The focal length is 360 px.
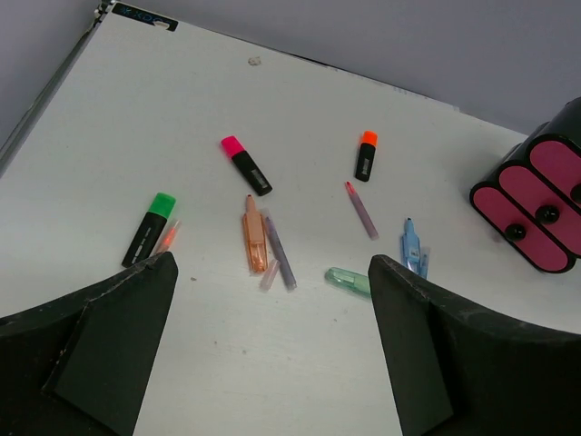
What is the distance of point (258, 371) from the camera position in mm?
403

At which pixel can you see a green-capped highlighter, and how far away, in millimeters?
[151, 229], 434 millimeters

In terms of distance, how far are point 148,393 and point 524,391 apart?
38.4 centimetres

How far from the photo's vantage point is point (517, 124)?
0.848m

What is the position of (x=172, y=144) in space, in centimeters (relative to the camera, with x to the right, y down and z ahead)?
(-16.3, -11.2, 52.0)

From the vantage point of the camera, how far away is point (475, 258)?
580mm

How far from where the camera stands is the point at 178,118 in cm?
54.8

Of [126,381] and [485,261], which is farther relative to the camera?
[485,261]

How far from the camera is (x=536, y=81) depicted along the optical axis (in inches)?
29.32

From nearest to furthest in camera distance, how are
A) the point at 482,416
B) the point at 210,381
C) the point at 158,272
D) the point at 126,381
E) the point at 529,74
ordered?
the point at 482,416, the point at 126,381, the point at 158,272, the point at 210,381, the point at 529,74

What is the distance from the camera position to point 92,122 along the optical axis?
1.644 feet

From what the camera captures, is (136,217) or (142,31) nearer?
(136,217)

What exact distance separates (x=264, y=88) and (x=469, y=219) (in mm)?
430

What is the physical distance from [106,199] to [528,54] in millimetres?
810

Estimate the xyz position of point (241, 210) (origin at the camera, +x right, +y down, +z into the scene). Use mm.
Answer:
(-60, -15, 500)

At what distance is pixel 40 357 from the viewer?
2.73 inches

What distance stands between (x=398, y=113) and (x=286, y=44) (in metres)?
0.267

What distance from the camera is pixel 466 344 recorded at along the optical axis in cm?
7.1
